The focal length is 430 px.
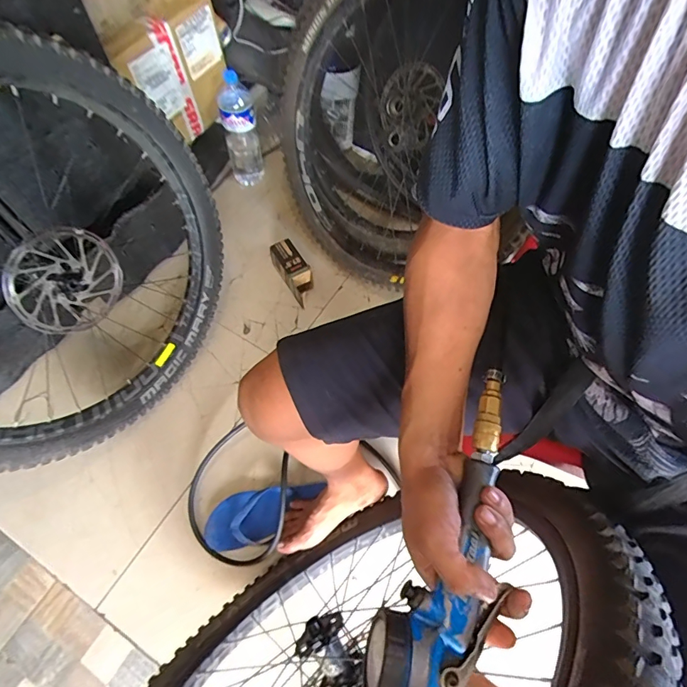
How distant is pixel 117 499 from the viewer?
88.3 centimetres

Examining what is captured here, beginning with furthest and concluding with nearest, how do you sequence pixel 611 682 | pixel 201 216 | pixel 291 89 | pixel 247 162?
pixel 247 162
pixel 291 89
pixel 201 216
pixel 611 682

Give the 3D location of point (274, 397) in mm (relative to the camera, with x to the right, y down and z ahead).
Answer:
(-70, 54, 433)

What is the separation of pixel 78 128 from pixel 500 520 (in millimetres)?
935

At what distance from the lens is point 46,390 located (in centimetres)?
97.9

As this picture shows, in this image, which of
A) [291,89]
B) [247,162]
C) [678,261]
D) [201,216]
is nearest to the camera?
[678,261]

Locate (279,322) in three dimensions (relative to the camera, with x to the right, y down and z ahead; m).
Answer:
(-0.163, -0.053, 1.092)

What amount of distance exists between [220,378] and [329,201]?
1.782 feet

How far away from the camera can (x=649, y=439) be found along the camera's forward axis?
1.253ft

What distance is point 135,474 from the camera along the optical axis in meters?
0.903

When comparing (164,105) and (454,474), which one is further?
(164,105)

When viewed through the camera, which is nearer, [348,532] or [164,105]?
[348,532]

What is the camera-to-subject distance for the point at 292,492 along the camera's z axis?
875 mm

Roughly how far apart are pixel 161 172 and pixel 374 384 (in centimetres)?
67.8

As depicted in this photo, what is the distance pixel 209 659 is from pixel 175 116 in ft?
3.673

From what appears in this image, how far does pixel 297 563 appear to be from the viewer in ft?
2.608

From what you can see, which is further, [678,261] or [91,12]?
[91,12]

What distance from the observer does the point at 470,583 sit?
0.312m

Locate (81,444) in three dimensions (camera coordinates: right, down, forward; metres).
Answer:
(-0.509, 0.197, 0.840)

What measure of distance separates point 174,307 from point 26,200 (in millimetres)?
372

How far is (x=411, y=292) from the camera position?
0.406 m

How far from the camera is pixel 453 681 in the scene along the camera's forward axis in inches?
12.34

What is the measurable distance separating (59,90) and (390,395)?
0.723 meters
